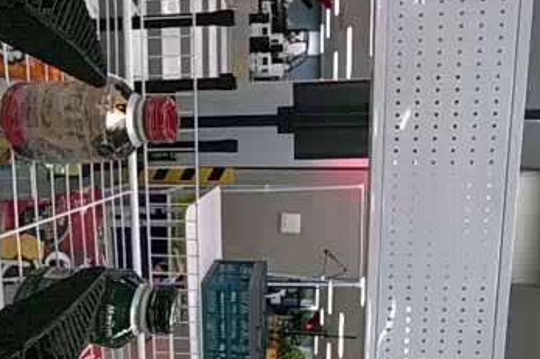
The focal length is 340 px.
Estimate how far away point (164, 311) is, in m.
0.269
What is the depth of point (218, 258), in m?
1.714
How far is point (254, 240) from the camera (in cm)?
223.4
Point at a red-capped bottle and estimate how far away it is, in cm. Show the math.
Location: (75, 121)
Edge pixels: (1, 126), (176, 114)
Apparent span = sqrt((176 - 1)^2 + (126 - 114)^2) = 175 px
Physical span ≈ 13.2 cm
Depth = focal length * physical span / apparent span = 340 * 13.2 / 175 = 25.6 cm
